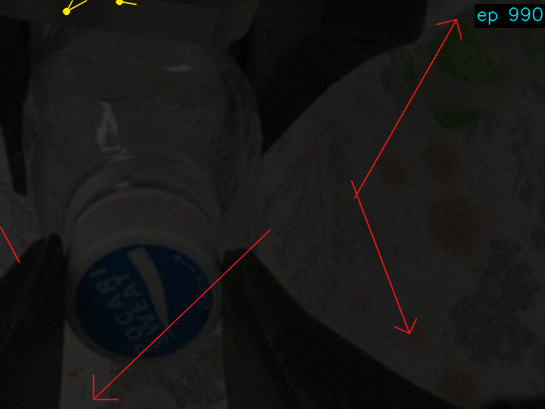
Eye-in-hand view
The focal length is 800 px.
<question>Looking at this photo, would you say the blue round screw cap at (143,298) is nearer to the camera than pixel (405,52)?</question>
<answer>Yep</answer>
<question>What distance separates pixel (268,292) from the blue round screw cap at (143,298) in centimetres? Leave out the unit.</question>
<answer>1.9</answer>
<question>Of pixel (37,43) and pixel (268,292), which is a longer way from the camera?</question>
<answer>pixel (37,43)</answer>
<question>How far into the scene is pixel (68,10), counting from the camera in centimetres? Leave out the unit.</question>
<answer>11.2</answer>
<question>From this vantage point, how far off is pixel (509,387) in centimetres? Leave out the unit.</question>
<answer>52.0</answer>
